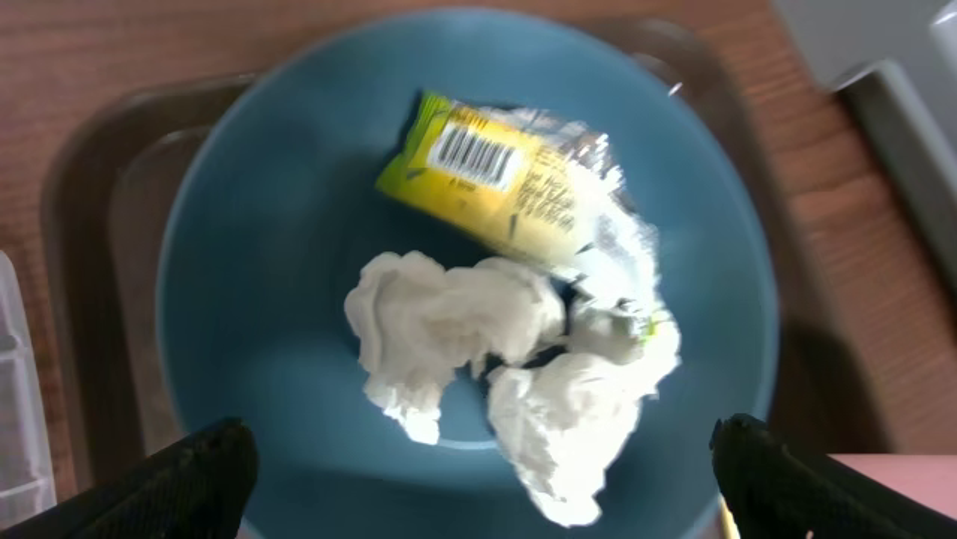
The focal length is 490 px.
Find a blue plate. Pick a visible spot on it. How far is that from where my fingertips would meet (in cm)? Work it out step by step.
Where the fingertips would meet: pixel (477, 442), depth ≈ 9.5 cm
Blue plate: pixel (284, 219), depth ≈ 18.0 cm
Ahead = object depth - fingertip depth = 18.0 - 9.5 = 8.5 cm
Right of the fingertips ≈ -7.2 cm
Down from the fingertips ≈ -5.3 cm
Total distance = √(ahead² + right² + down²) = √(8.5² + (-7.2)² + (-5.3)²) = 12.3 cm
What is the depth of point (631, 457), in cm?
17.9
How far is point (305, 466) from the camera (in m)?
0.17
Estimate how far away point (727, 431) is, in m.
0.09
